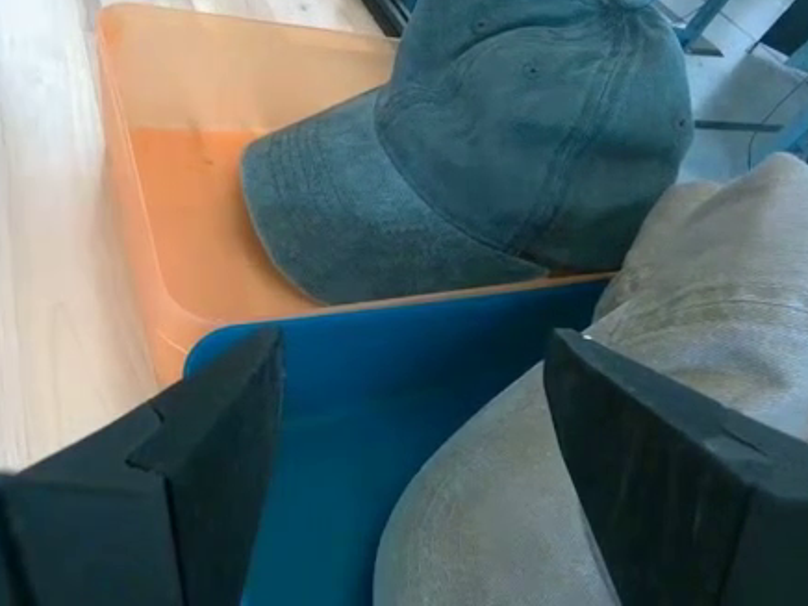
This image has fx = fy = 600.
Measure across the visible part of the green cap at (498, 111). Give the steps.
Physical size ≈ 20.8 cm
Endpoints: (251, 142), (689, 88)
Size in the image = √((689 - 251)² + (142 - 88)²) = 441 px
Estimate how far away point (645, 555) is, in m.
0.077
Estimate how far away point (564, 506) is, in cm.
18.0
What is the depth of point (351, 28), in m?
0.493
